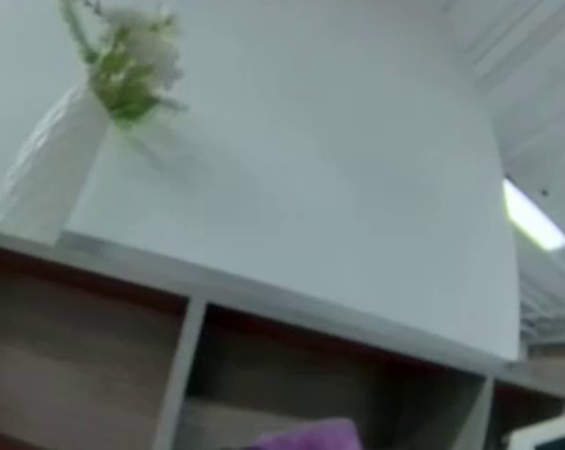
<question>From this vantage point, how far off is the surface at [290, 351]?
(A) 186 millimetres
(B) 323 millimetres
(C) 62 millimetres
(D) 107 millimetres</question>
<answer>B</answer>
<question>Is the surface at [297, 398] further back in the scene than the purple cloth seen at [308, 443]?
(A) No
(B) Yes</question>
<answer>B</answer>
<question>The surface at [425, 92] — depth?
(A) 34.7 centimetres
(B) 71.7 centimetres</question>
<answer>B</answer>
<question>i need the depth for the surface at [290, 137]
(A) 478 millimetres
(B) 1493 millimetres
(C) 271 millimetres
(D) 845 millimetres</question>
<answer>A</answer>
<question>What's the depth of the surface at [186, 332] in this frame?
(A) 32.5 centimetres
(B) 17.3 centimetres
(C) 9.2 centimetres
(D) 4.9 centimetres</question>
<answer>B</answer>
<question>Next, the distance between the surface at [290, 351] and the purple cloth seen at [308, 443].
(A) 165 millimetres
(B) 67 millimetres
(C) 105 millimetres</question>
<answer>A</answer>
